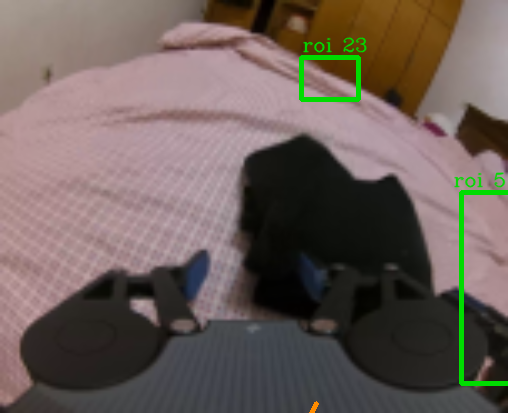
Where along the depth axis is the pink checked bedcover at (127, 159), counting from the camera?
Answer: approx. 247 millimeters
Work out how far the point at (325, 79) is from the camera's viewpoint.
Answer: approx. 906 millimeters
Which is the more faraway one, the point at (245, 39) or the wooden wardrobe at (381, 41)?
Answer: the wooden wardrobe at (381, 41)
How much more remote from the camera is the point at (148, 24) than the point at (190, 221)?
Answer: approx. 1505 millimeters
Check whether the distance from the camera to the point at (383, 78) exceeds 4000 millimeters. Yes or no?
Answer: no
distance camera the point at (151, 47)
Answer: approx. 2006 millimeters
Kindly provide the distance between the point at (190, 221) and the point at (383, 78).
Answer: approx. 3223 millimeters
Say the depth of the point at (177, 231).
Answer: approx. 207 millimeters
